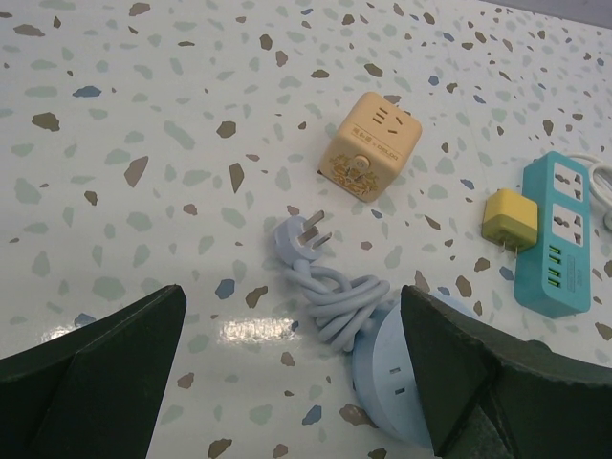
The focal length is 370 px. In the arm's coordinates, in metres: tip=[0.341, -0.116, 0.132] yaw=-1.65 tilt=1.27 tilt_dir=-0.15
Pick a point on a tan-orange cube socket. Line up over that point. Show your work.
Tan-orange cube socket: at (370, 148)
Going straight down, the gripper lands at: (256, 338)
Error right in the picture ≈ 0.067 m
Error up in the picture ≈ 0.128 m
Picture right, in the arm's axes = (cos(yaw), sin(yaw)) = (cos(-1.65), sin(-1.65)) = (-0.079, -0.997)
Picture up, in the arm's axes = (-sin(yaw), cos(yaw)) = (0.997, -0.079)
Move = error right · picture right + error up · picture up = 0.067 · (-0.079, -0.997) + 0.128 · (0.997, -0.079) = (0.122, -0.077) m
Target = tip + move = (0.341, -0.116) + (0.122, -0.077) = (0.463, -0.193) m
Distance to move = √(0.122² + (-0.077)²) = 0.144 m
Lined up already (within 0.02 m)? 0.144 ≥ 0.02, so no
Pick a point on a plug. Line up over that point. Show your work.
Plug: at (298, 241)
Going straight down, the gripper lands at: (256, 338)
Error right in the picture ≈ 0.022 m
Error up in the picture ≈ 0.064 m
Picture right, in the arm's axes = (cos(yaw), sin(yaw)) = (cos(-1.65), sin(-1.65)) = (-0.079, -0.997)
Picture up, in the arm's axes = (-sin(yaw), cos(yaw)) = (0.997, -0.079)
Move = error right · picture right + error up · picture up = 0.022 · (-0.079, -0.997) + 0.064 · (0.997, -0.079) = (0.062, -0.027) m
Target = tip + move = (0.341, -0.116) + (0.062, -0.027) = (0.403, -0.143) m
Distance to move = √(0.062² + (-0.027)²) = 0.068 m
Lined up already (within 0.02 m)? 0.068 ≥ 0.02, so no
